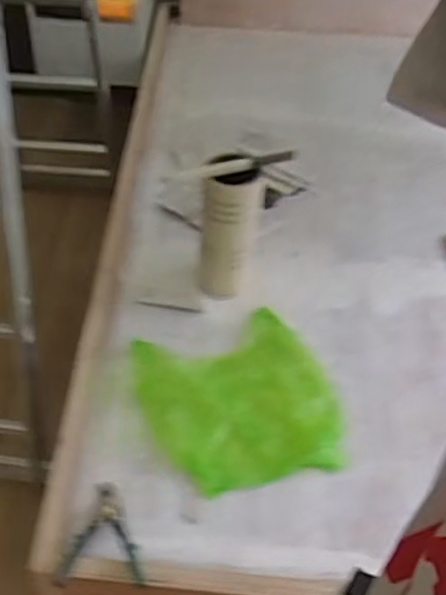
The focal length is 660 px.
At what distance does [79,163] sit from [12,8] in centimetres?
57.1

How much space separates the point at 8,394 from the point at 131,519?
3.001ft

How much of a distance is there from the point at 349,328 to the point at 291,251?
0.911 feet

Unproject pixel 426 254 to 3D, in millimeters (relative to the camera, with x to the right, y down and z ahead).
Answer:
(515, -103, 1783)

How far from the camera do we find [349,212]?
6.240 ft

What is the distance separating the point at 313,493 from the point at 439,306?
2.091ft

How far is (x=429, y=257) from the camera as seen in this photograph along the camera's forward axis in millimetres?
1773

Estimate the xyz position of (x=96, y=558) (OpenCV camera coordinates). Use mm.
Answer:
(-207, 427, 1034)

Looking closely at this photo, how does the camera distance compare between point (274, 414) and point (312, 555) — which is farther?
point (274, 414)

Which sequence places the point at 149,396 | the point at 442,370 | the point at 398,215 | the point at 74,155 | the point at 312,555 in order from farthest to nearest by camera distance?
the point at 74,155 > the point at 398,215 > the point at 442,370 > the point at 149,396 > the point at 312,555

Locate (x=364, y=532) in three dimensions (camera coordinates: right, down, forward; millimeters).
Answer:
(251, 415, 1160)

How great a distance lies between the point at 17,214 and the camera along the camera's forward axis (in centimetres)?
113.3

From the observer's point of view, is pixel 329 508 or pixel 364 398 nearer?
pixel 329 508

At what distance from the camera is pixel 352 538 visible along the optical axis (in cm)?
115.1

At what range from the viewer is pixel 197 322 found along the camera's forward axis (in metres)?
1.497

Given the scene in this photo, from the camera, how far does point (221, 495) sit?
119.2cm

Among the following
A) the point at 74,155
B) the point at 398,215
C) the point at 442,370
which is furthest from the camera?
the point at 74,155

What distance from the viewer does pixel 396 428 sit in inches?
53.07

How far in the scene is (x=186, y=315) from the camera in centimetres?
149.3

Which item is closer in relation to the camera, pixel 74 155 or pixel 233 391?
pixel 233 391

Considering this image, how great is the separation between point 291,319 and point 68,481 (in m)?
0.649

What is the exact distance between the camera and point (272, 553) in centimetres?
112.1

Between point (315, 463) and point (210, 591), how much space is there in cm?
34.1
